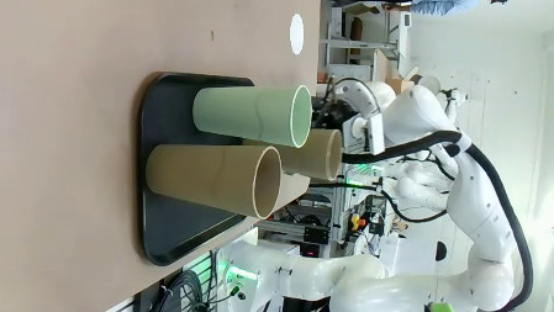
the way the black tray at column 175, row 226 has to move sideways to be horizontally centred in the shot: right.
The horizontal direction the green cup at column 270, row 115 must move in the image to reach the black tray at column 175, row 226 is left.
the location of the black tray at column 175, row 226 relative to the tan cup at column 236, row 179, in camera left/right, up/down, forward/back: 10.0 centimeters to the left, 6.4 centimeters down and 14.3 centimeters forward
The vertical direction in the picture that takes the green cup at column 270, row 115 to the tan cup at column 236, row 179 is down.
